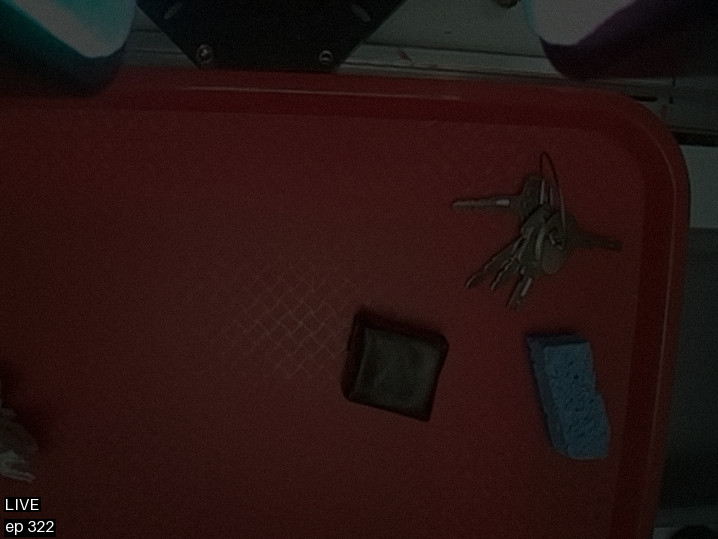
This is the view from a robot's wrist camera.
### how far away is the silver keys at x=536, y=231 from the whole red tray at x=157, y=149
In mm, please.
206 mm.

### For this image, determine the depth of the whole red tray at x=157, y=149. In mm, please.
278 mm.

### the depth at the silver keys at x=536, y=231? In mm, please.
288 mm.

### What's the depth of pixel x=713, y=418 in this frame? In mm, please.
360 mm.

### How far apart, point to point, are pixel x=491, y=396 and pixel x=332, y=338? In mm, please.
96 mm.

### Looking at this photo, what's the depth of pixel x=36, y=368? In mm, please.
290 mm.

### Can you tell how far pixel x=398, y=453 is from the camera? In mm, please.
307 mm.

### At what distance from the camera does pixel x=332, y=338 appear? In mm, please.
296 mm.

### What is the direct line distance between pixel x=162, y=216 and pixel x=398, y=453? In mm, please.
184 mm.

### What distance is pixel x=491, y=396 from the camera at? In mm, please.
305 mm.

